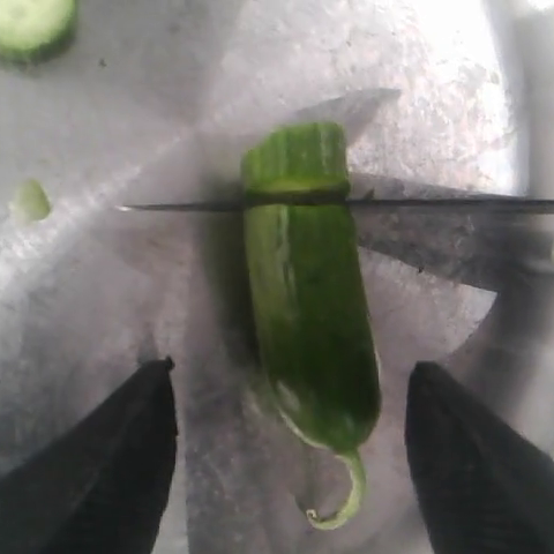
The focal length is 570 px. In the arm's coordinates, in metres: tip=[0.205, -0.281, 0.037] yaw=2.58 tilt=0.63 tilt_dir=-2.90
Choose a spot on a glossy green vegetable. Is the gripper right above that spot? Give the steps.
Glossy green vegetable: pixel (308, 312)
Going straight down, the gripper lands at: (291, 402)
Offset right in the image: about -0.004 m
Offset up in the image: about 0.020 m
Image right, in the arm's axes = (cos(yaw), sin(yaw)) = (cos(2.58), sin(2.58)) = (-0.846, 0.533)
Image up, in the arm's axes = (-sin(yaw), cos(yaw)) = (-0.533, -0.846)
Move = offset right * image right + offset up * image up = -0.004 * (-0.846, 0.533) + 0.020 * (-0.533, -0.846) = (-0.007, -0.019) m
Goal = tip + move = (0.205, -0.281) + (-0.007, -0.019) = (0.198, -0.300) m
Distance to move = sqrt((-0.007)^2 + (-0.019)^2) = 0.02025 m
Lined up (within 0.02 m)? 0.02025 >= 0.02, so no
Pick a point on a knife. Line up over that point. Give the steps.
Knife: pixel (412, 207)
Going straight down, the gripper lands at: (291, 402)
Offset right in the image: about 0.038 m
Offset up in the image: about 0.045 m
Image right, in the arm's axes = (cos(yaw), sin(yaw)) = (cos(2.58), sin(2.58)) = (-0.846, 0.533)
Image up, in the arm's axes = (-sin(yaw), cos(yaw)) = (-0.533, -0.846)
Move = offset right * image right + offset up * image up = 0.038 * (-0.846, 0.533) + 0.045 * (-0.533, -0.846) = (-0.056, -0.018) m
Goal = tip + move = (0.205, -0.281) + (-0.056, -0.018) = (0.149, -0.299) m
Distance to move = sqrt((-0.056)^2 + (-0.018)^2) = 0.059 m
Lined up to begin with (within 0.02 m)? 0.059 >= 0.02, so no
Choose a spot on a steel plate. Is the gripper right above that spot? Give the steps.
Steel plate: pixel (102, 266)
Going straight down, the gripper lands at: (291, 402)
Offset right in the image: about -0.038 m
Offset up in the image: about 0.028 m
Image right, in the arm's axes = (cos(yaw), sin(yaw)) = (cos(2.58), sin(2.58)) = (-0.846, 0.533)
Image up, in the arm's axes = (-sin(yaw), cos(yaw)) = (-0.533, -0.846)
Move = offset right * image right + offset up * image up = -0.038 * (-0.846, 0.533) + 0.028 * (-0.533, -0.846) = (0.017, -0.044) m
Goal = tip + move = (0.205, -0.281) + (0.017, -0.044) = (0.222, -0.325) m
Distance to move = sqrt(0.017^2 + (-0.044)^2) = 0.047 m
Lined up (within 0.02 m)? 0.047 >= 0.02, so no
